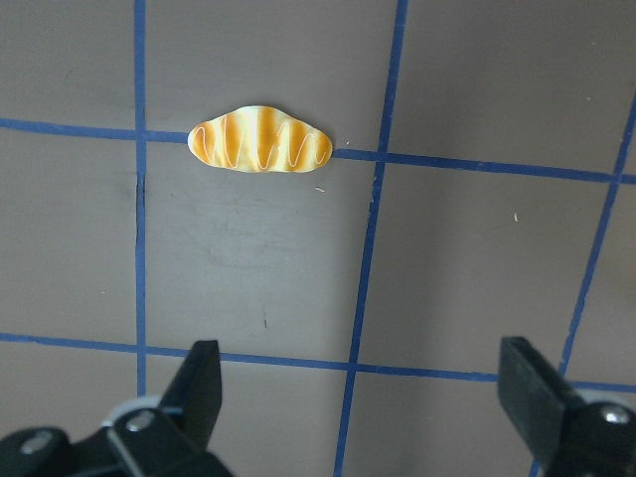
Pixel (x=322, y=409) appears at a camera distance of 21.7 inches.
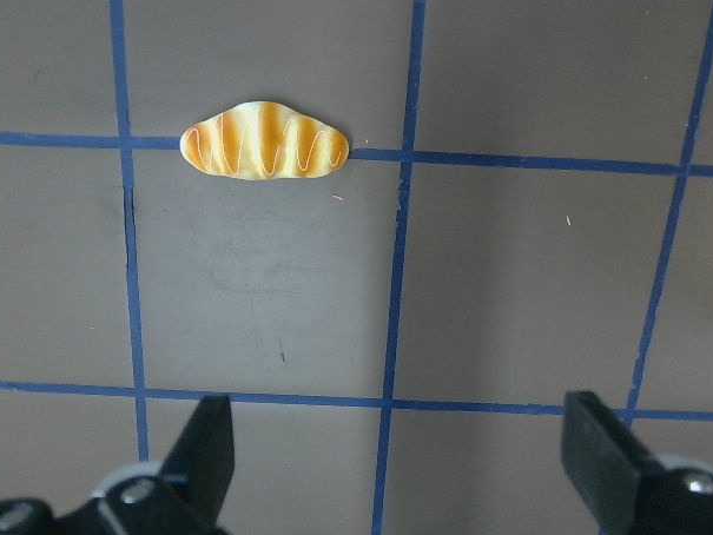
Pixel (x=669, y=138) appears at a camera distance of 18.4 inches.
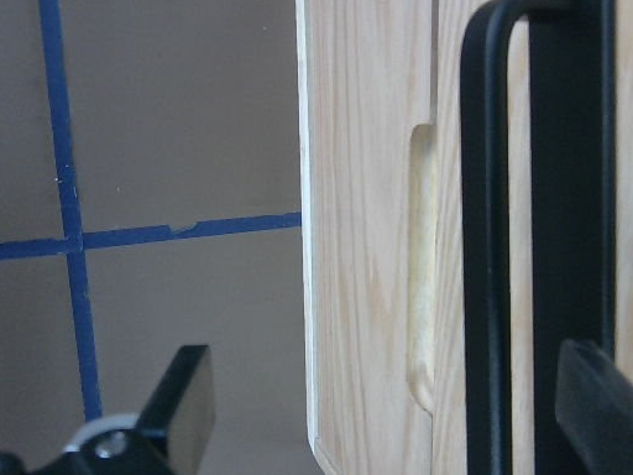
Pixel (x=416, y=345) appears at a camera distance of 10.3 inches.
